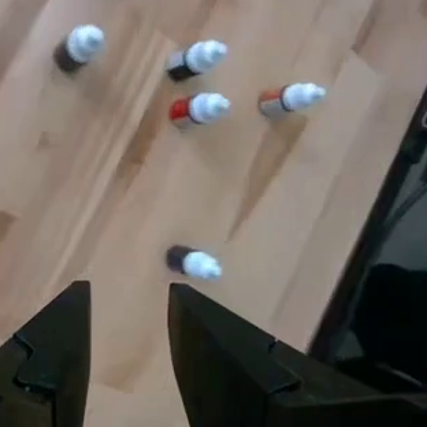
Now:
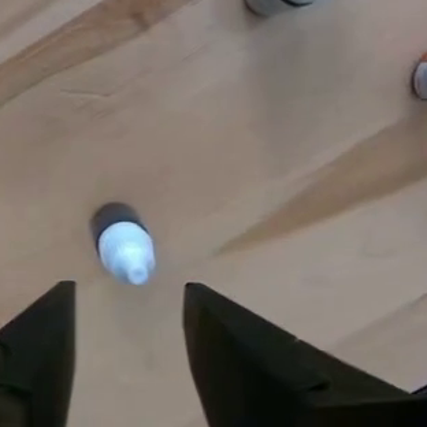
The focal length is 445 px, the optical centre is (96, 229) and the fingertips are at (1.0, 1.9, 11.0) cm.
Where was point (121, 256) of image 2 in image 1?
[206, 268]
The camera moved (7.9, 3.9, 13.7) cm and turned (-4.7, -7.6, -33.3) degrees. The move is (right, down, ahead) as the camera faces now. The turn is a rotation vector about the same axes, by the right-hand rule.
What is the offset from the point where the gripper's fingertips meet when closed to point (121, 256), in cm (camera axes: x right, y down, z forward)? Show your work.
Same point in image 1: (206, 268)
Lens distortion: small
Corrected for the turn = (206, 268) rotated by (4.7, 7.6, 33.3) degrees = (235, 307)
Parallax in x = 235 - 121 = 114 px
Pixels from centre = 235 - 96 = 139 px
Depth = (focal length * move right - pixels from centre * move ahead) / parallax = (445 * 7.9 - 139 * 13.7) / 114 = (3515.5 - 1904.3) / 114 = 1611.2 / 114 = 14.1 cm
Right of the camera = (x - centre x) * depth / focal length = (121 - 96) * 14.1 / 445 = 0.8 cm
Down from the camera = (y - centre y) * depth / focal length = (256 - 229) * 14.1 / 445 = 0.9 cm
From the fingertips = (right, down, depth) - fingertips = (0.8, 0.9, 14.1) - (1.0, 1.9, 11.0) = (-0.2, -1.0, 3.1) cm
Between the fingers? no
